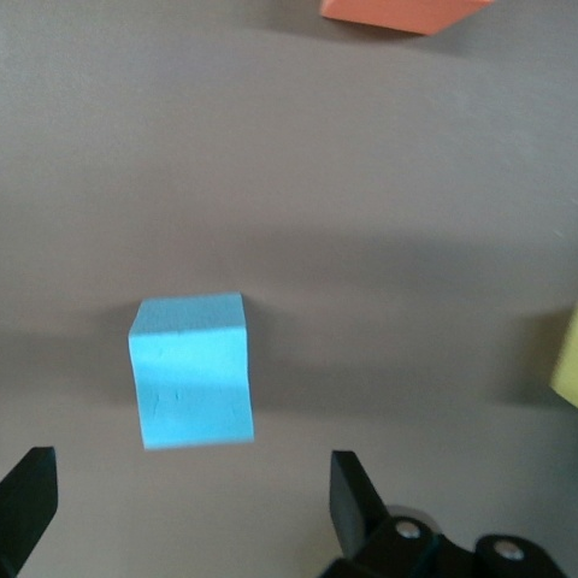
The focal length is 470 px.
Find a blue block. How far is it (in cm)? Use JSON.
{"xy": [186, 340], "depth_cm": 22.4}
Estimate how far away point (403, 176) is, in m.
0.261
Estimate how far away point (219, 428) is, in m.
0.237
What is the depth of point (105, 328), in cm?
28.1
